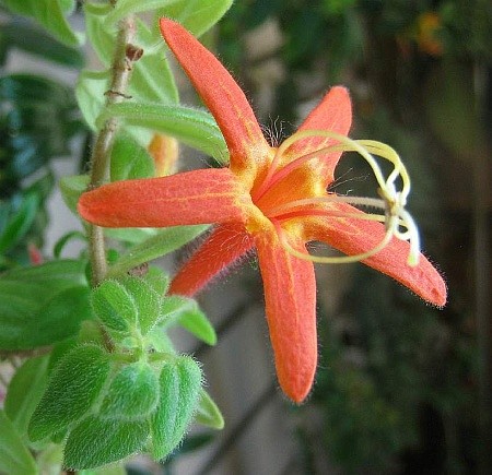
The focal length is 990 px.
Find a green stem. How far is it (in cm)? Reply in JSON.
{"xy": [108, 137], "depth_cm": 15.0}
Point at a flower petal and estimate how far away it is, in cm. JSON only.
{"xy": [290, 312], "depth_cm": 13.2}
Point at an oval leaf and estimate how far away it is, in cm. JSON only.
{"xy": [173, 125], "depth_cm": 14.8}
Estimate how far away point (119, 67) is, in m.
0.149
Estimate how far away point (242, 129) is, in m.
0.140
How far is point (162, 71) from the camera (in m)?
0.167
